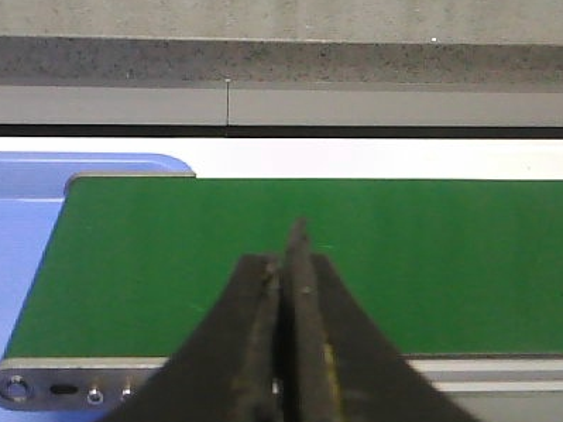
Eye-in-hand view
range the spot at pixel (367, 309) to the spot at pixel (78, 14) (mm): 398
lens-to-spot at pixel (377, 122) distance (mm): 634
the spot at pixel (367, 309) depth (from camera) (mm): 344
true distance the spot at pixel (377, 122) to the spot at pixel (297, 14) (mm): 123
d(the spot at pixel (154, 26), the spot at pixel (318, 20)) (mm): 146
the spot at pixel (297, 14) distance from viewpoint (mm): 619
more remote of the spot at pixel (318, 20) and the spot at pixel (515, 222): spot at pixel (318, 20)
